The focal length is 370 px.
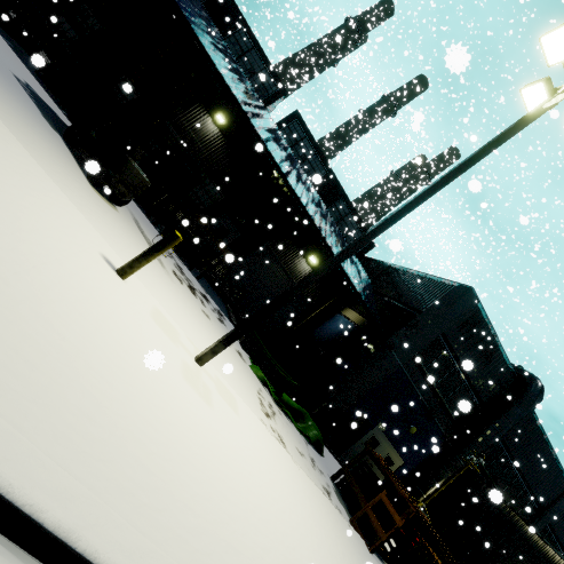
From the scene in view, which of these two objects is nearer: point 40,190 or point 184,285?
point 40,190

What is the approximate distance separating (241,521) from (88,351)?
2520 millimetres

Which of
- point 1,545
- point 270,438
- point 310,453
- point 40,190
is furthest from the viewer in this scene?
point 310,453

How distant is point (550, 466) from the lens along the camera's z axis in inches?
820

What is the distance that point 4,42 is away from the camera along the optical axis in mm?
12486

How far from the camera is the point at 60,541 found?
216 centimetres

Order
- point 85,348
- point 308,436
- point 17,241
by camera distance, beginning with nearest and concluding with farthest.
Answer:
point 85,348
point 17,241
point 308,436

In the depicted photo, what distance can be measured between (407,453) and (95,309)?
1839 cm

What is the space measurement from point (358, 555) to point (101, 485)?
759 centimetres

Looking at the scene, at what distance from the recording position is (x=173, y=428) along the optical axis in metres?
4.24

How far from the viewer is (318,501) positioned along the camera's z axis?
797cm

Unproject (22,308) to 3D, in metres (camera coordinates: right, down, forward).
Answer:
(-2.19, 0.23, 3.29)

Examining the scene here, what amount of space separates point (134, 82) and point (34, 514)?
11.4 metres

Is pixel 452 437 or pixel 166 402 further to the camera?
pixel 452 437

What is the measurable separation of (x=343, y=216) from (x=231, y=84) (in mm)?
13107

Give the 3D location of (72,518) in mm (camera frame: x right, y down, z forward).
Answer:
(-1213, 1387, 2225)

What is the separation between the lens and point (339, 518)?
28.4ft

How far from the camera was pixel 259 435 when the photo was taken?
730 cm

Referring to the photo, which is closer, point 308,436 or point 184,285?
point 184,285

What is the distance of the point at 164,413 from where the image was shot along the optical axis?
429 centimetres

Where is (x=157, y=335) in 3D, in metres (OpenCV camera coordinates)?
(-1.94, 0.85, 5.93)

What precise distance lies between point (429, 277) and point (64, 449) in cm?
2053

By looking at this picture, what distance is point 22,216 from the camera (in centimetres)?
452
